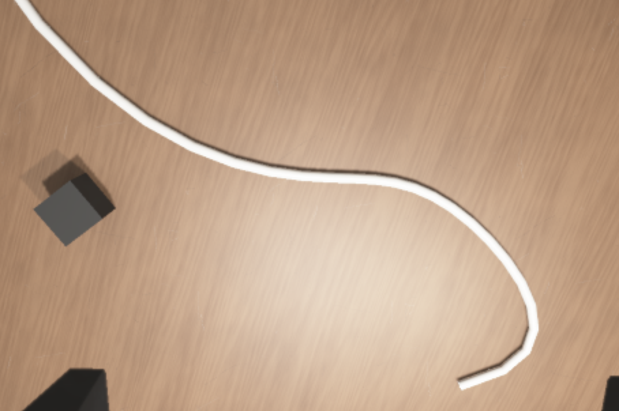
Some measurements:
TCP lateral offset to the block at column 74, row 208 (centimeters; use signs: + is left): 14.2
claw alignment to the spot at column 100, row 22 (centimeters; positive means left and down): [12.8, -6.2]
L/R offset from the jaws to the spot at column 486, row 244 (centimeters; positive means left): -10.7
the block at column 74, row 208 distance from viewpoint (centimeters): 36.1
